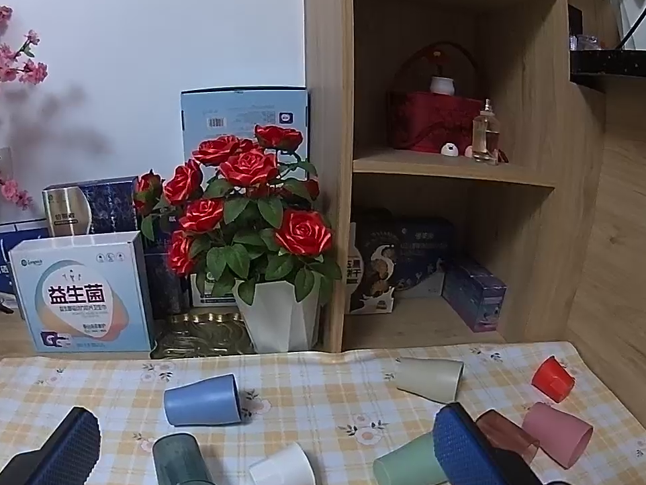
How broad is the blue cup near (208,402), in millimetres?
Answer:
63 mm
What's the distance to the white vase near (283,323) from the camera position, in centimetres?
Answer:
70.8 cm
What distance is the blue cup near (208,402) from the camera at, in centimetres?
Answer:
55.5 cm
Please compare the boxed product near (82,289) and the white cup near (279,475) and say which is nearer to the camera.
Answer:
the white cup
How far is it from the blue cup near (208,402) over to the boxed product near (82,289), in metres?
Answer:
0.367 m
